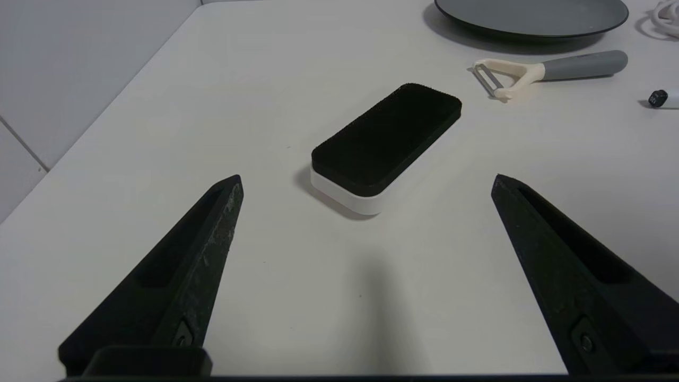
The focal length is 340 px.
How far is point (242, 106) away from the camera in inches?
12.87

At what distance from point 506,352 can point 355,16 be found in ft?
1.454

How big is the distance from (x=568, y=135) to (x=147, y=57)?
0.450 metres

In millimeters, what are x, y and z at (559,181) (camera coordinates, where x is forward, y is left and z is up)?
(243, -160, 5)

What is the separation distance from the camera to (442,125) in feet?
0.795

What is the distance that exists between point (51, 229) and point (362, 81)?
0.938ft

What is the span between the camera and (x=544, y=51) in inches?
15.08

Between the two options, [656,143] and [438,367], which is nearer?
[438,367]

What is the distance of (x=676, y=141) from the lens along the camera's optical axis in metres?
0.267

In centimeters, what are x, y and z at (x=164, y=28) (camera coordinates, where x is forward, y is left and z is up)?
(44.0, 22.2, 20.7)

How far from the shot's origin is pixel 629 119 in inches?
11.39

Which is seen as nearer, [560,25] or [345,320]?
[345,320]

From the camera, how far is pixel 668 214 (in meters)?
0.219

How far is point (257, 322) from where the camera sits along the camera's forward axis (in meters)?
0.181

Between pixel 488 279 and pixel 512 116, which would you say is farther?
pixel 512 116

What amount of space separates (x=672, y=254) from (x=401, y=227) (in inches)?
6.21

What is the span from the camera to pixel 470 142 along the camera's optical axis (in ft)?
0.904

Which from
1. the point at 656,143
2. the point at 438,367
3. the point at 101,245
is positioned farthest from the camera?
the point at 656,143

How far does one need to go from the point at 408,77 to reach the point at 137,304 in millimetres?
335

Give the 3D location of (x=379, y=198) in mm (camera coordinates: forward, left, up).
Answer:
(211, -26, -6)

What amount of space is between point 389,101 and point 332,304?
156mm

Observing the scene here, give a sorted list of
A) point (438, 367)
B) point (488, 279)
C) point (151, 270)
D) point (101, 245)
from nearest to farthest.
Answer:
point (151, 270), point (438, 367), point (488, 279), point (101, 245)

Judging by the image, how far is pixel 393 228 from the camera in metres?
0.220
